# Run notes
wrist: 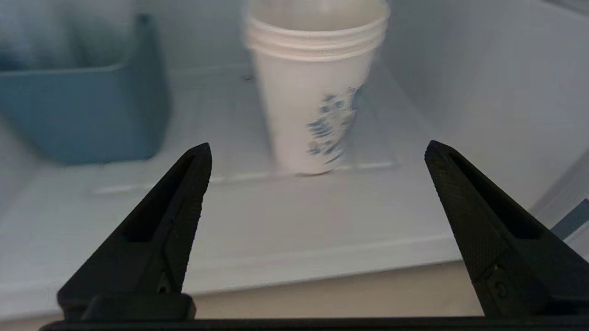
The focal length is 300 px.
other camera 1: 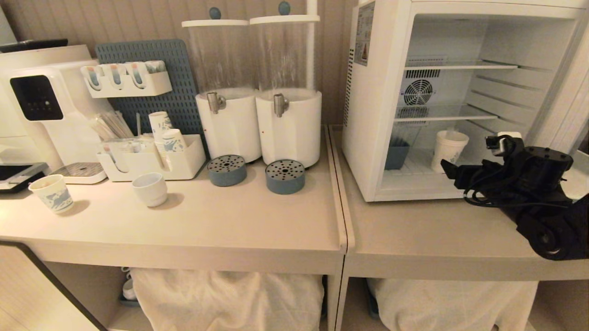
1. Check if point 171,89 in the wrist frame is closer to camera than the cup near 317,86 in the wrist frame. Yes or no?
no
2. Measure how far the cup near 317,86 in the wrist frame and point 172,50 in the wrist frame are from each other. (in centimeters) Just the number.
21
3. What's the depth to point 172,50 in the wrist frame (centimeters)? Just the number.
31
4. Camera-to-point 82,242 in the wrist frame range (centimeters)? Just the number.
19
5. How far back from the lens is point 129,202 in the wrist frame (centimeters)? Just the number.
21
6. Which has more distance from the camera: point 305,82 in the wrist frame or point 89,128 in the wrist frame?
point 89,128 in the wrist frame
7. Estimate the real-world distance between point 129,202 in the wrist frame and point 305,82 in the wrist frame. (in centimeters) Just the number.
15
